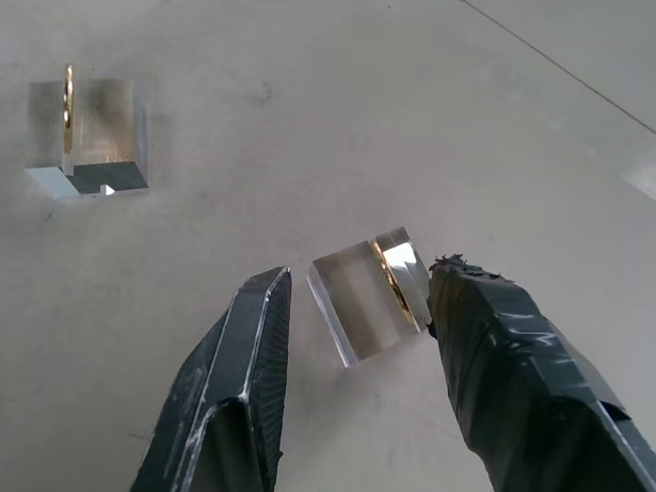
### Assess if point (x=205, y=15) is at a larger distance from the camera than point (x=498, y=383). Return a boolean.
true

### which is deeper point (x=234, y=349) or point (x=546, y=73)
point (x=546, y=73)

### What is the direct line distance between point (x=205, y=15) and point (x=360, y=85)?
approx. 7.3 cm

